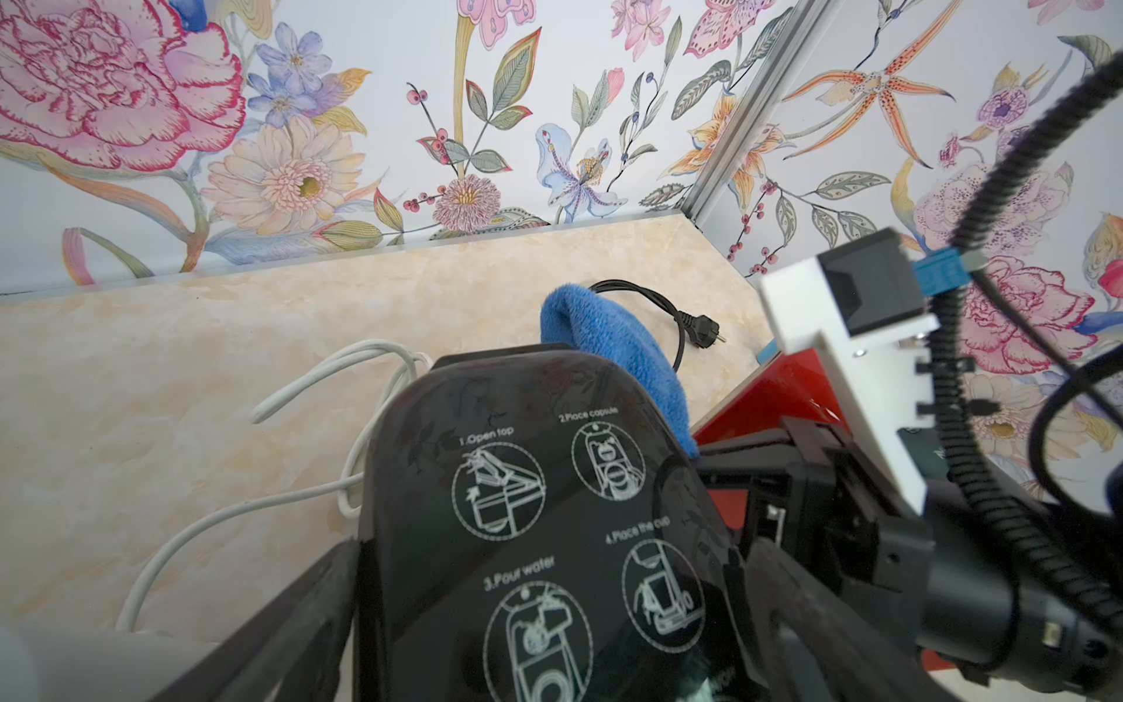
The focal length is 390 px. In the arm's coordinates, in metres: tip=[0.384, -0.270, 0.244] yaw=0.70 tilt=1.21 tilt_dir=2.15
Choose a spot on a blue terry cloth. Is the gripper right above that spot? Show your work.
Blue terry cloth: at (586, 323)
Going straight down, the gripper lands at: (456, 658)
Error right in the image: about 0.021 m
Error up in the image: about 0.099 m
Image right, in the arm's axes = (cos(yaw), sin(yaw)) = (cos(0.70), sin(0.70)) = (0.765, 0.644)
Image up, in the arm's axes = (-sin(yaw), cos(yaw)) = (-0.644, 0.765)
Move = error right * image right + error up * image up = 0.021 * (0.765, 0.644) + 0.099 * (-0.644, 0.765) = (-0.048, 0.089) m
Target = tip + move = (0.384, -0.270) + (-0.048, 0.089) = (0.336, -0.181) m
Length of the move = sqrt((-0.048)^2 + 0.089^2) = 0.101 m
Lined up (within 0.02 m)? 0.101 >= 0.02, so no
